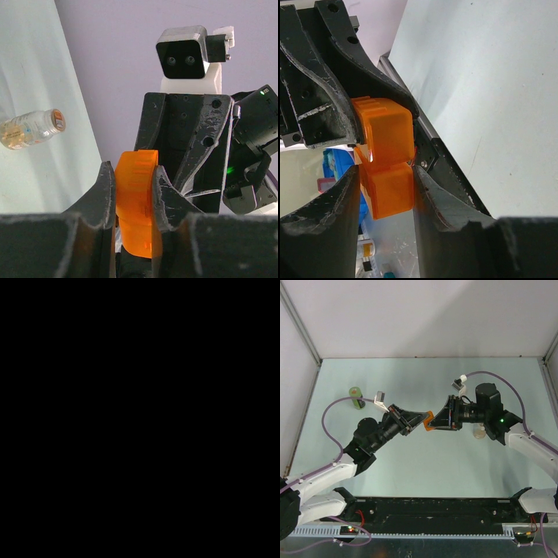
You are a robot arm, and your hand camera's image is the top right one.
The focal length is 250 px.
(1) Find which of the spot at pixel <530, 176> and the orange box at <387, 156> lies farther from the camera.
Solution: spot at pixel <530, 176>
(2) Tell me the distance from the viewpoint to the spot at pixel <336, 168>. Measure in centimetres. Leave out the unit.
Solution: 84.4
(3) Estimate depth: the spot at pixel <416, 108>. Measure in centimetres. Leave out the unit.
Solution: 12.9
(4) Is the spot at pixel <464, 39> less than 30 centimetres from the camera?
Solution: nope
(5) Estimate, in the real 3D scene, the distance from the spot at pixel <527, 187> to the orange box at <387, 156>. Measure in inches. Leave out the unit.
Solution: 10.9
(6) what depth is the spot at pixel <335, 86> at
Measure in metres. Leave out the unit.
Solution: 0.130
